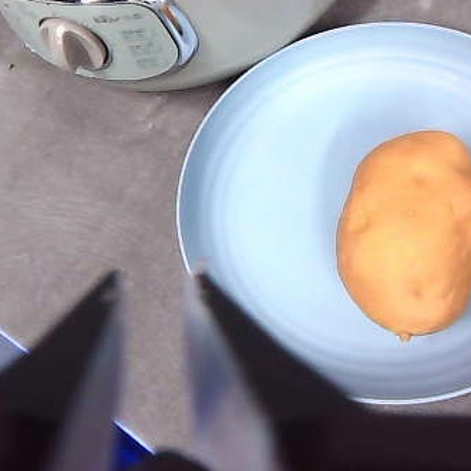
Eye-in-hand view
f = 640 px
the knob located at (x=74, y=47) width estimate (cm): 4.0
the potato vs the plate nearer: potato
